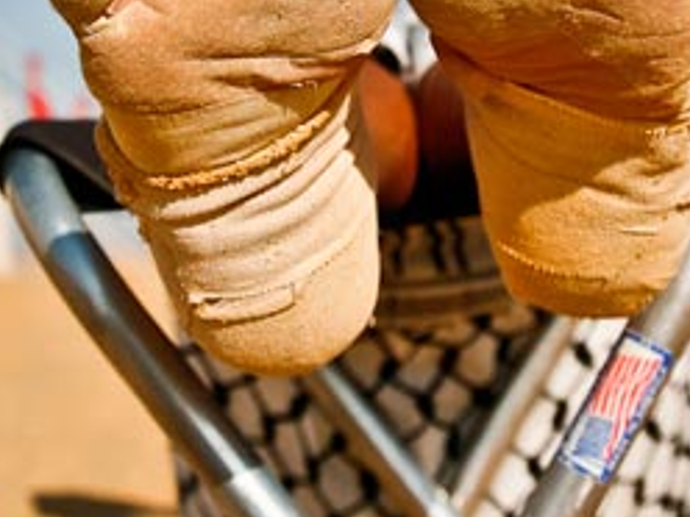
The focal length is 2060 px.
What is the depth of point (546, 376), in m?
0.956
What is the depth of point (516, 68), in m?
0.784
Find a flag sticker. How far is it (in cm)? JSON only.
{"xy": [616, 407], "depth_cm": 83.8}
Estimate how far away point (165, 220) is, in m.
0.774
